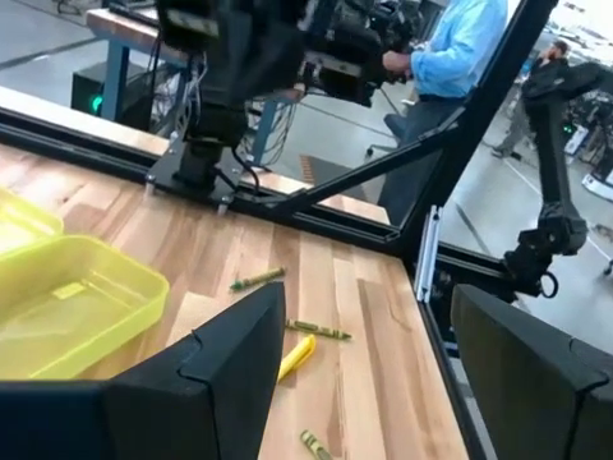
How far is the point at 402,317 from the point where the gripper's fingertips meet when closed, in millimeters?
482

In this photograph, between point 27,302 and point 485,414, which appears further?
point 27,302

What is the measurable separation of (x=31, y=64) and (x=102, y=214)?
10.630ft

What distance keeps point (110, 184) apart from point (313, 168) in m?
2.42

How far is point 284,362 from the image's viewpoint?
0.42 meters

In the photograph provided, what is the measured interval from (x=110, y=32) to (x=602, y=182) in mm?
5004

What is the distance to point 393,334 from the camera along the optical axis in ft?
1.74

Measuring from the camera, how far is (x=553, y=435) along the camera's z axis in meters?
0.06

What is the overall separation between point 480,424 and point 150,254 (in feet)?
1.41

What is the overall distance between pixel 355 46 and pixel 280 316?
0.30 m

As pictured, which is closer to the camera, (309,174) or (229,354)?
(229,354)

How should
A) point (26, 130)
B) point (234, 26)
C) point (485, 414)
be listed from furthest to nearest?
point (26, 130)
point (234, 26)
point (485, 414)

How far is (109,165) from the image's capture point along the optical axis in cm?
61.5

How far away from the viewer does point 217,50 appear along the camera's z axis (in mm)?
360

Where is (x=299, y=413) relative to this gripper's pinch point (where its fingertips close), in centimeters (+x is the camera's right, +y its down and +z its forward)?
(-2.5, 15.3, 28.1)

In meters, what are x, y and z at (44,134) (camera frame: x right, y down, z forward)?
(-0.391, -0.142, 0.647)

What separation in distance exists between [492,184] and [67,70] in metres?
3.83

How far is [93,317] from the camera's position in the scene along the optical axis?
1.336ft

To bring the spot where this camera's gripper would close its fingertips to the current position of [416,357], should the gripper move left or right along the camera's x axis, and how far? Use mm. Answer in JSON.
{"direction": "right", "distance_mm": 120}

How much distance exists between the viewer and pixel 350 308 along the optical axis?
0.55 metres

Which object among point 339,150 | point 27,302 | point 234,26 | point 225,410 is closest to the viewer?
point 225,410

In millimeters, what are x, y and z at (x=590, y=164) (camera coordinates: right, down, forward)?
(3258, -756, 4475)

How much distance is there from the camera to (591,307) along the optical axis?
270.6 cm

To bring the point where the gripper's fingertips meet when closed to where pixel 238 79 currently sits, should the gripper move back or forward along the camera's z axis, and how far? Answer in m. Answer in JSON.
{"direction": "forward", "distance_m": 0.224}

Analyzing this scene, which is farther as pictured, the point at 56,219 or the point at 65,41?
the point at 65,41

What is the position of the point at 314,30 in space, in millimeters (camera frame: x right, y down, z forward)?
(7, -163, 337)

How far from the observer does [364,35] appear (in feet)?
1.11
